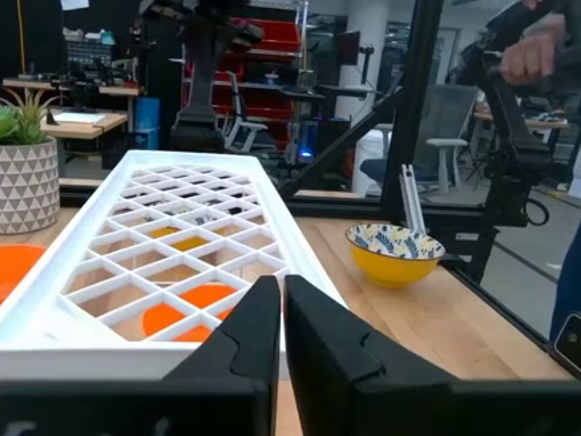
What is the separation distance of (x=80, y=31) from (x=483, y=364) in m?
5.28

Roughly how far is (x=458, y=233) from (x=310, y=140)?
3.84 meters

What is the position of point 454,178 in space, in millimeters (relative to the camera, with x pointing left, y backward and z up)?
(-1136, -3158, 275)

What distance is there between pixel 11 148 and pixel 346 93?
3268 mm

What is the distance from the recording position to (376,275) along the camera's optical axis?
54.2 centimetres

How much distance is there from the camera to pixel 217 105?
4.50 meters

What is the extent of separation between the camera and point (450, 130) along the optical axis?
2982mm

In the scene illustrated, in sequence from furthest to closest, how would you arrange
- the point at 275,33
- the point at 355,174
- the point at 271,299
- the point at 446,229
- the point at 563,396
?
the point at 275,33, the point at 355,174, the point at 446,229, the point at 271,299, the point at 563,396

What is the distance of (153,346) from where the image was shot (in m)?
0.15

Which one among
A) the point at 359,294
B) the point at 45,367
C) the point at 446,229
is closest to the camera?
the point at 45,367

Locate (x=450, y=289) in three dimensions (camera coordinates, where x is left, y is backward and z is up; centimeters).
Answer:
(-20.5, -58.0, -9.2)

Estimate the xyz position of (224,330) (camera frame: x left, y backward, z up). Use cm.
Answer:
(1.2, -7.4, -2.0)

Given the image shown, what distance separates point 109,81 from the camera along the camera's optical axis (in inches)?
174.54

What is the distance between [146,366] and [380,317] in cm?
37.5

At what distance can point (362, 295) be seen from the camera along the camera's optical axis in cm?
53.1

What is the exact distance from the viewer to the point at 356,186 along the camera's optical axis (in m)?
3.62

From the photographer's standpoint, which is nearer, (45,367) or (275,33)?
(45,367)

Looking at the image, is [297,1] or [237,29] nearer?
[237,29]

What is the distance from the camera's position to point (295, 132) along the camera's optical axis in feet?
15.08

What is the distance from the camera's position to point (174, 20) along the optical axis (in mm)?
566

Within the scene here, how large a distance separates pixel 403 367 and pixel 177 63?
4.92 meters

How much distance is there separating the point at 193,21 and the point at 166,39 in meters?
4.40

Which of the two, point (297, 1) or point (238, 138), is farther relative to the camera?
point (297, 1)
